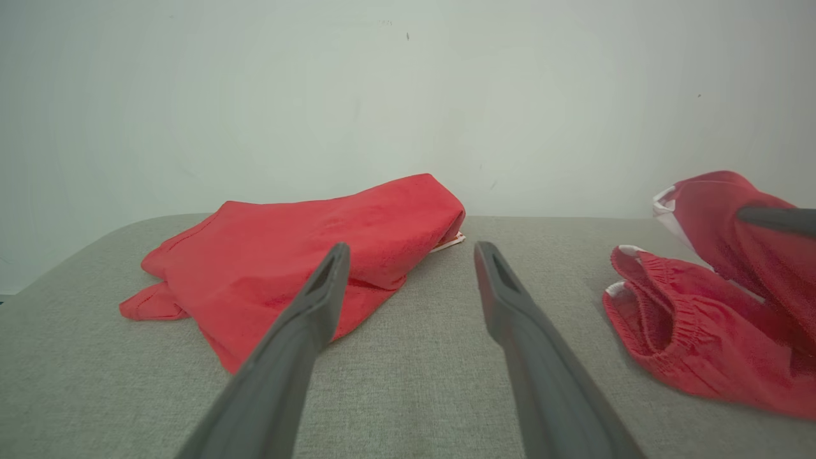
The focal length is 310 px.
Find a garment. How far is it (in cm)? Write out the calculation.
Location: (264, 260)
Endpoints: (134, 319), (463, 210)
Size in the image = sqrt((463 - 134)^2 + (319 - 210)^2) = 347 px
Real size: about 30.3 cm
Depth = focal length * real size / size in the image = 310 * 30.3 / 347 = 27.1 cm
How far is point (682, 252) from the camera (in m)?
0.380
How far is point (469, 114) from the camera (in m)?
0.568
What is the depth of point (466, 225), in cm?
44.0
